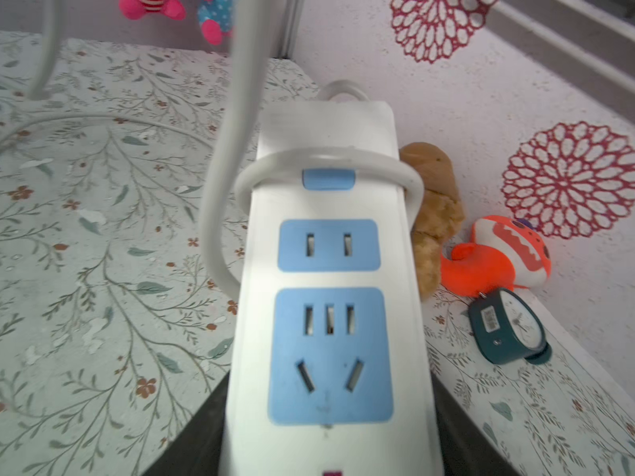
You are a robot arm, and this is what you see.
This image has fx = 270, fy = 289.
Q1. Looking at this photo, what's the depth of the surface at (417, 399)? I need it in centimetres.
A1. 7.8 centimetres

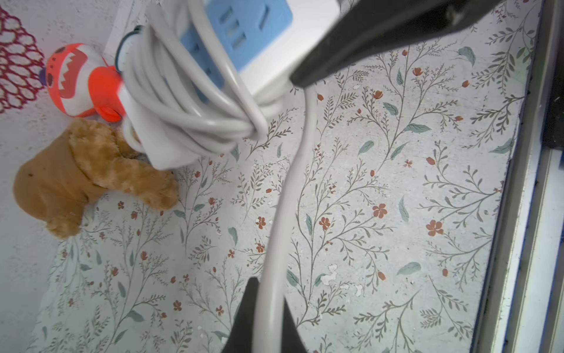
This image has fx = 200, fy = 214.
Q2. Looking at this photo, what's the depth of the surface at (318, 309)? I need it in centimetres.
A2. 27.6 centimetres

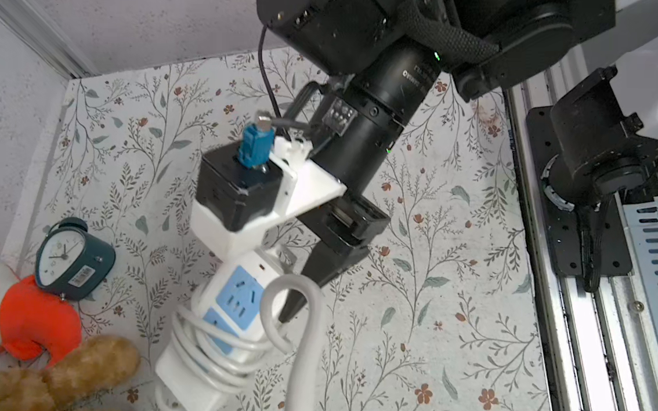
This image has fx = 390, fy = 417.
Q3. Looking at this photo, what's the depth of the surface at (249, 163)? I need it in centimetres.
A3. 19.9 centimetres

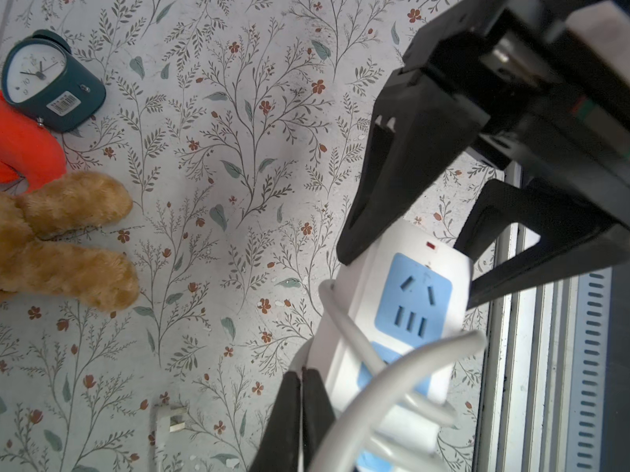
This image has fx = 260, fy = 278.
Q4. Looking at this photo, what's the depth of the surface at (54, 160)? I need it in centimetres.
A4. 31.3 centimetres

